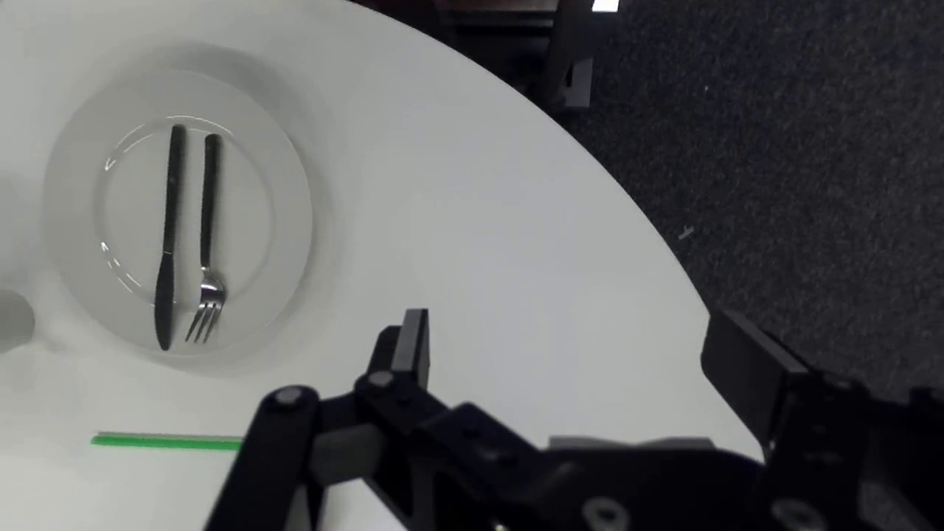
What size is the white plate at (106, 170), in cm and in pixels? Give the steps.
Actual size ~ 25.1 cm
Edges: (114, 85), (241, 339)
Size in pixels = sqrt((241 - 114)**2 + (339 - 85)**2) = 284 px
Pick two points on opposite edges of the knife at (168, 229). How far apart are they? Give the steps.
Actual size ~ 20.2 cm
Edges: (160, 345), (176, 125)
Size in pixels = sqrt((176 - 160)**2 + (345 - 125)**2) = 221 px
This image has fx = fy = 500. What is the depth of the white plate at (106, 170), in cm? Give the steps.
Distance = focal length * actual size / size in pixels = 500 * 25.1 / 284 = 44.2 cm
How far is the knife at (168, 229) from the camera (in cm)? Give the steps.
Distance = focal length * actual size / size in pixels = 500 * 20.2 / 221 = 45.7 cm
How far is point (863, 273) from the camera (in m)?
1.107
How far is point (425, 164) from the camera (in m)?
0.454
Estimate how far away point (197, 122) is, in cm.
45.4
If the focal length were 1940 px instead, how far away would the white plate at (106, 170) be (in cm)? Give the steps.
Distance = focal length * actual size / size in pixels = 1940 * 25.1 / 284 = 171.5 cm
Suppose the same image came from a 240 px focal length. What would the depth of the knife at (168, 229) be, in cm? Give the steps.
Distance = focal length * actual size / size in pixels = 240 * 20.2 / 221 = 21.9 cm
